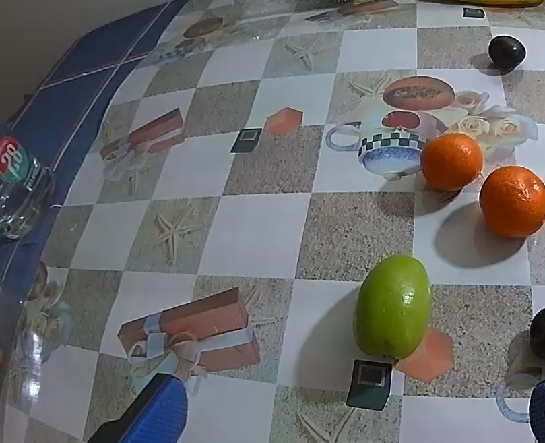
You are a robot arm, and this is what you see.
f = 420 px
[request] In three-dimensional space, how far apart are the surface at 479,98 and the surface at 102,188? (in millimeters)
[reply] About 324 millimetres.
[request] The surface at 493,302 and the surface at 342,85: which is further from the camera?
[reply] The surface at 342,85.
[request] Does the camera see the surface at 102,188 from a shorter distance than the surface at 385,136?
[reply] No.
